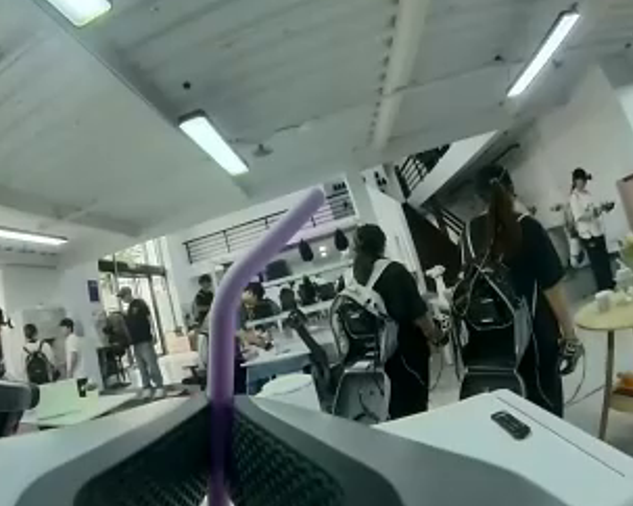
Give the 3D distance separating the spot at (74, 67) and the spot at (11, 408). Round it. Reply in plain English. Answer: About 2.2 meters, straight-line.
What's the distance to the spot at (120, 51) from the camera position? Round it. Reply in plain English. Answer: I'd say 1.5 meters.
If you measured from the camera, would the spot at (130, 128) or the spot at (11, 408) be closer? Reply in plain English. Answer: the spot at (11, 408)
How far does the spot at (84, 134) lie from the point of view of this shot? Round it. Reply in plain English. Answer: Roughly 2.0 meters.
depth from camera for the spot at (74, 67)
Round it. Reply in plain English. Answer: Its depth is about 1.4 meters.
